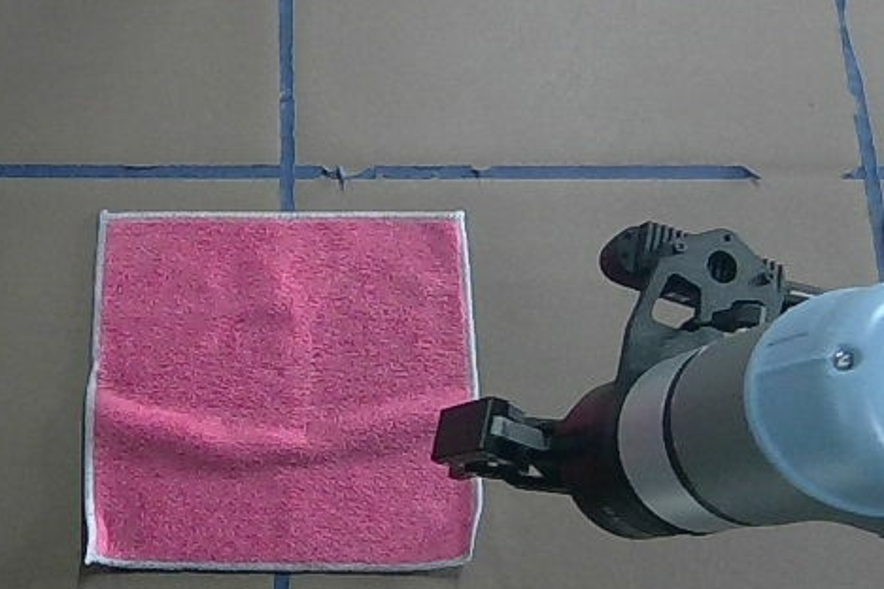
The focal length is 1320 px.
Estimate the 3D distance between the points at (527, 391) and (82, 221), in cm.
31.6
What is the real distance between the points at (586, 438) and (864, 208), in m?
0.417
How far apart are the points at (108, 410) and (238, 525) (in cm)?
11.0
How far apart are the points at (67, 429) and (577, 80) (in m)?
0.427
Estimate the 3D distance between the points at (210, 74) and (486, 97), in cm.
19.4
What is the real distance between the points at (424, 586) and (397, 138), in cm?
30.6
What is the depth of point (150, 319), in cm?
85.4
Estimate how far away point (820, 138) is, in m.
0.907
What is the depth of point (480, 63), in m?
0.929
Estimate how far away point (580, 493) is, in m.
0.600
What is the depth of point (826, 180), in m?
0.897
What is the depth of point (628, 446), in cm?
54.8
